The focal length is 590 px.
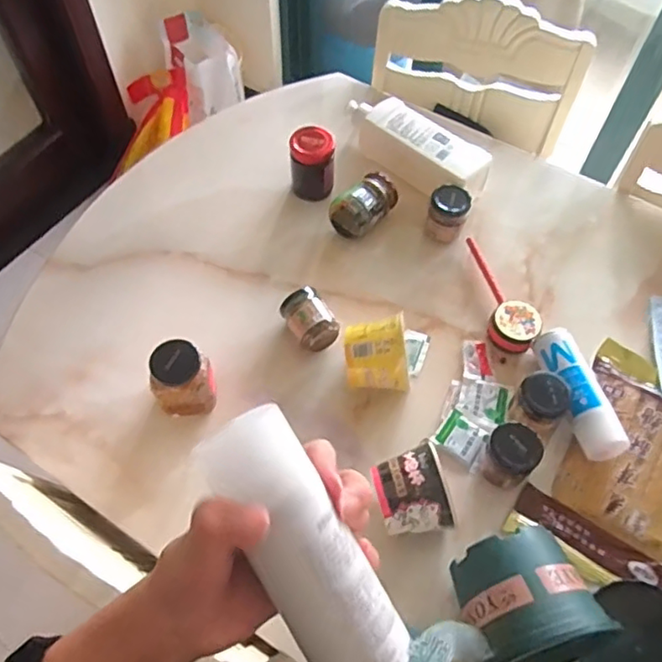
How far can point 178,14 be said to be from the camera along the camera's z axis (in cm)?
174.7

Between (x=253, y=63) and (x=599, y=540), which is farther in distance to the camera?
(x=253, y=63)

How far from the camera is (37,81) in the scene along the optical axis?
165.2 cm

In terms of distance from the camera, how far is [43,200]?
179.1cm

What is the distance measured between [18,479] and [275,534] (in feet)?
1.66

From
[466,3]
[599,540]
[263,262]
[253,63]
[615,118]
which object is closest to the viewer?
[599,540]

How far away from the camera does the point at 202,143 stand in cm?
100.2

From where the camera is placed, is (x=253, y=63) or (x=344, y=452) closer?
(x=344, y=452)

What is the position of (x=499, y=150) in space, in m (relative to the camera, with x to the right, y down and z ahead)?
(0.283, -0.302, 0.988)

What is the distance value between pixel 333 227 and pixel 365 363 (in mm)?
276

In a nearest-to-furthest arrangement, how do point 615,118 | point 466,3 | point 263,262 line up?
point 263,262 < point 466,3 < point 615,118

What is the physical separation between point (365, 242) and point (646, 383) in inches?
16.77

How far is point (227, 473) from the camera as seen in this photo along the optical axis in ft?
0.94

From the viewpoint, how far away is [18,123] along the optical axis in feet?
6.40

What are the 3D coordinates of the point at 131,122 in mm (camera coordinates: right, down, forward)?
(-646, -673, 1901)

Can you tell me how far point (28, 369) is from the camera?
0.76 m

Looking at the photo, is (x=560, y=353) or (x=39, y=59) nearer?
(x=560, y=353)

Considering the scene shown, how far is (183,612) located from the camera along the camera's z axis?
30.5cm

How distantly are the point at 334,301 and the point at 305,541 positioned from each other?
57.5 cm

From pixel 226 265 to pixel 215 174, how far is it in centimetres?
17.9

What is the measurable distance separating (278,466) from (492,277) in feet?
2.06

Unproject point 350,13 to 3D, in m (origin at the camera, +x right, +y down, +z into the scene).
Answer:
(0.063, -1.035, 1.920)

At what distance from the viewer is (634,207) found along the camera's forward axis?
0.91 metres
